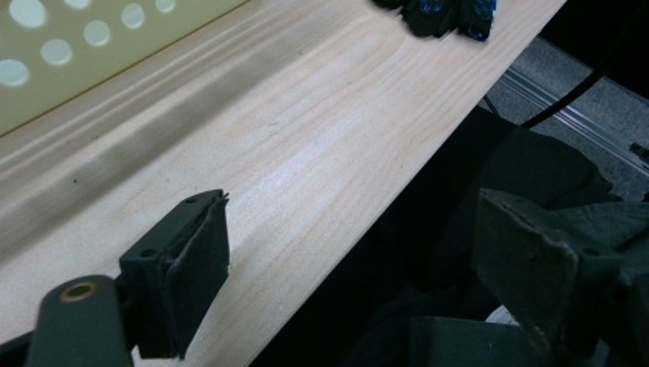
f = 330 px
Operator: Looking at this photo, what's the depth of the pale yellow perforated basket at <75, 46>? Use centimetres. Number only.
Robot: 11.7
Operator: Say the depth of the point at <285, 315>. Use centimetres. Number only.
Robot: 10.8
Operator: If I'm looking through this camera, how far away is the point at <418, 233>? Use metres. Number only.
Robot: 0.283
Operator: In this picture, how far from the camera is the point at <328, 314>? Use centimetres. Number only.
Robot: 21.2
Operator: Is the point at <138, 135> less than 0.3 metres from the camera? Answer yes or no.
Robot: Yes
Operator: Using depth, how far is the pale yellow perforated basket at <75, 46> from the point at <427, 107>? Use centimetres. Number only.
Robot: 14.5
